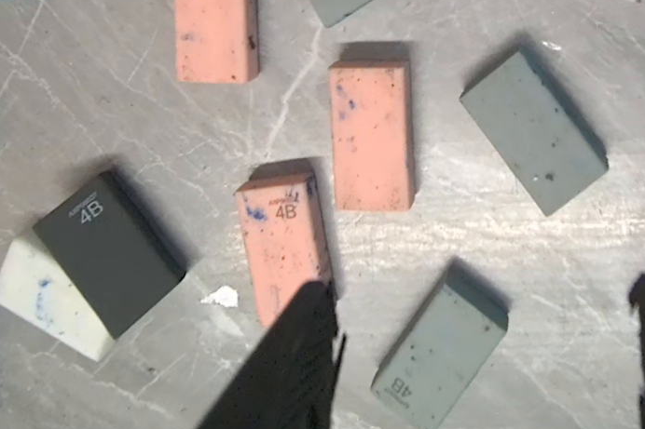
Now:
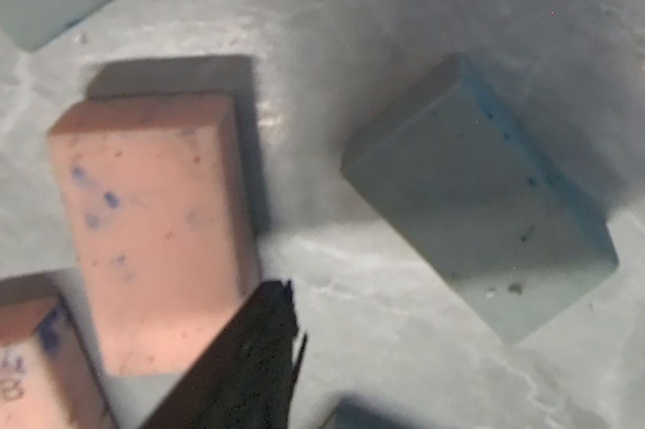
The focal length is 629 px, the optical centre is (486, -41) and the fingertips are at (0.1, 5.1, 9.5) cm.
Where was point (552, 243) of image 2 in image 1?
[569, 149]
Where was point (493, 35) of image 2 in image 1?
[538, 36]
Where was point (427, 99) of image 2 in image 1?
[502, 63]
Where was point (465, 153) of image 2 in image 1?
[522, 92]
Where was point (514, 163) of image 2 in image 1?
[547, 101]
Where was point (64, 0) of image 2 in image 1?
[345, 3]
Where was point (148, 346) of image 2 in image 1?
[358, 193]
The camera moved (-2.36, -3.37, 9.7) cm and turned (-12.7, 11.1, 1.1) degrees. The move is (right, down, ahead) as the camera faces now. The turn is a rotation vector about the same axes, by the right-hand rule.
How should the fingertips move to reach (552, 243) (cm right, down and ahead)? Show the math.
Same point in image 1: (569, 149)
Lens distortion: small
With the camera's turn undone = (569, 149) rotated by (12.7, -11.1, -1.1) degrees = (447, 3)
Shift in y = 3 - 243 = -240 px
Pixels from centre = 3 - (-41) = 44 px
Depth = (focal length * move down - pixels from centre * move ahead) / shift = (629 * (-3.37) - 44 * 9.7) / (-240) = (-2119.73 - 426.8) / (-240) = -2546.53 / (-240) = 10.6 cm
Right of the camera ~ 1.1 cm
Down from the camera ~ 4.5 cm
Offset = (right, down, depth) - fingertips = (1.1, 4.5, 10.6) - (0.1, 5.1, 9.5) = (1.0, -0.6, 1.1) cm
Between the fingers? maybe
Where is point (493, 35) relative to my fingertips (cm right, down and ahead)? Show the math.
Same point in image 1: (538, 36)
Lens distortion: small
With the camera's turn undone = (538, 36) rotated by (12.7, -11.1, -1.1) degrees = (415, -104)
Shift in y = -104 - 35 = -139 px
Pixels from centre = -104 - (-41) = -63 px
Depth = (focal length * move down - pixels from centre * move ahead) / shift = (629 * (-3.37) - (-63) * 9.7) / (-139) = (-2119.73 - (-611.1)) / (-139) = -1508.63 / (-139) = 10.9 cm
Right of the camera = (x - centre x) * depth / focal length = (493 - 486) * 10.9 / 629 = 0.1 cm
Down from the camera = (y - centre y) * depth / focal length = (35 - (-41)) * 10.9 / 629 = 1.3 cm
Offset = (right, down, depth) - fingertips = (0.1, 1.3, 10.9) - (0.1, 5.1, 9.5) = (0.0, -3.8, 1.4) cm
Between the fingers? no
